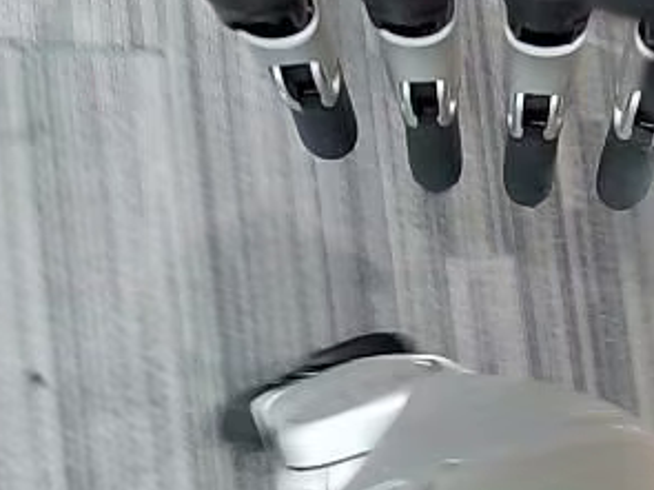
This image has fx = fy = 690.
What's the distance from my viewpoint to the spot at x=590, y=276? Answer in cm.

Approx. 69.0 centimeters.

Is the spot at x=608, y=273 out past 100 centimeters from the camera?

No.

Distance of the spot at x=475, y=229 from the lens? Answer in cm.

Approx. 68.6 centimeters.

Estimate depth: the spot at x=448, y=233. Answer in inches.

Approx. 26.9 inches.

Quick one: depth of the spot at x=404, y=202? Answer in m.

Approx. 0.685 meters.

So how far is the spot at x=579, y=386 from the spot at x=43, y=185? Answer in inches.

Approx. 20.1 inches.

